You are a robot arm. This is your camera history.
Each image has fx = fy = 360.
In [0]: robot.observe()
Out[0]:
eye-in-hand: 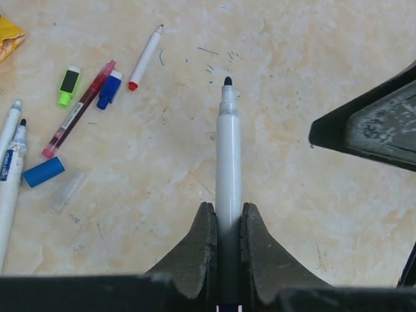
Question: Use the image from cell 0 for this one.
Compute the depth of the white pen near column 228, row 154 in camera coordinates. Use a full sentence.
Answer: Judging by eye, the white pen near column 228, row 154 is 12.8 cm from the camera.

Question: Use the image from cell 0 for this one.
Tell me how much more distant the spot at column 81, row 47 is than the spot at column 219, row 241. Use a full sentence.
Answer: The distance from the camera to the spot at column 81, row 47 exceeds that to the spot at column 219, row 241 by 24.7 cm.

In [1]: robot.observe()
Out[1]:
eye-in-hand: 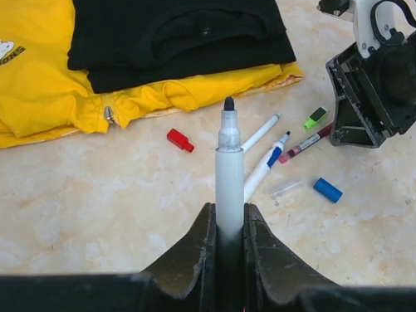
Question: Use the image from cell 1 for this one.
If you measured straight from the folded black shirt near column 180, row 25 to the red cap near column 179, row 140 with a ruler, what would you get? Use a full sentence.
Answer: From the folded black shirt near column 180, row 25 to the red cap near column 179, row 140 it is 15.7 cm.

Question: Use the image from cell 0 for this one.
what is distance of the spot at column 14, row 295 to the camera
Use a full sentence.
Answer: The range from the camera to the spot at column 14, row 295 is 3.4 cm.

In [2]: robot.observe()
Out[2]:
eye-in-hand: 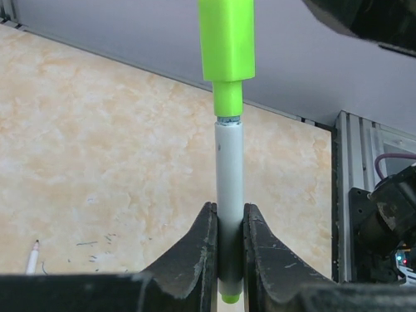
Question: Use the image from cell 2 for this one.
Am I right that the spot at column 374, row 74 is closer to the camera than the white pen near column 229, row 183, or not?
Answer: no

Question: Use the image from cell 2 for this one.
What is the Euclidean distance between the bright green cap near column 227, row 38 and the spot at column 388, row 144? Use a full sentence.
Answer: The distance from the bright green cap near column 227, row 38 to the spot at column 388, row 144 is 72.0 cm.

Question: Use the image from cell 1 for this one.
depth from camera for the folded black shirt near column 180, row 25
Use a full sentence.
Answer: From where the picture was taken, the folded black shirt near column 180, row 25 is about 46.6 cm away.

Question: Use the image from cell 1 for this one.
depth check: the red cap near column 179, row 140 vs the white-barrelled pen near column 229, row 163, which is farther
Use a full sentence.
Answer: Ranking the red cap near column 179, row 140 and the white-barrelled pen near column 229, row 163 by depth, the farther comes out as the red cap.

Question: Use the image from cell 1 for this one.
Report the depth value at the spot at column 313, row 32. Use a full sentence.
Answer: The distance from the camera to the spot at column 313, row 32 is 52.0 cm.

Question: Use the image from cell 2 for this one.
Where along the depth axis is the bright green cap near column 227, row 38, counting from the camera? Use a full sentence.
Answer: The bright green cap near column 227, row 38 appears at a camera distance of 10.0 cm.

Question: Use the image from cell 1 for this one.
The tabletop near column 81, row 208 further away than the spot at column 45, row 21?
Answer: no

